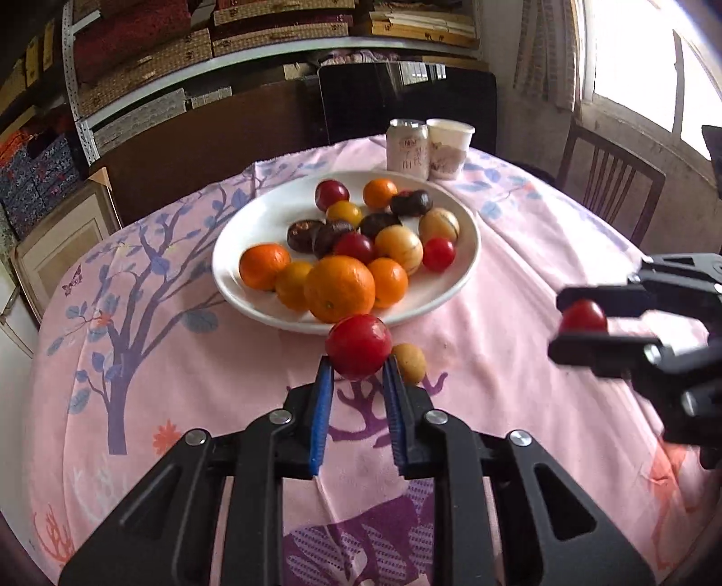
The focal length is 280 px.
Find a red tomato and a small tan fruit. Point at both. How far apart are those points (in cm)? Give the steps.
Red tomato: pixel (359, 346), depth ≈ 11.2 cm
Small tan fruit: pixel (409, 363), depth ≈ 16.4 cm
Offset in the image plane ≈ 3.7 cm
Depth offset = 16.4 - 11.2 = 5.2 cm
Straight-line distance = sqrt(offset in the image plane^2 + depth offset^2) = sqrt(3.7^2 + 5.2^2) = 6.4 cm
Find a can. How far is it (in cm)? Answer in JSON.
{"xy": [407, 147], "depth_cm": 33.3}
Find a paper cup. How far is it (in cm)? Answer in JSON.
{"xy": [448, 148], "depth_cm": 34.1}
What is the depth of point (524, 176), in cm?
36.8
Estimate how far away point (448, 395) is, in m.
0.170
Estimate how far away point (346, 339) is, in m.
0.113
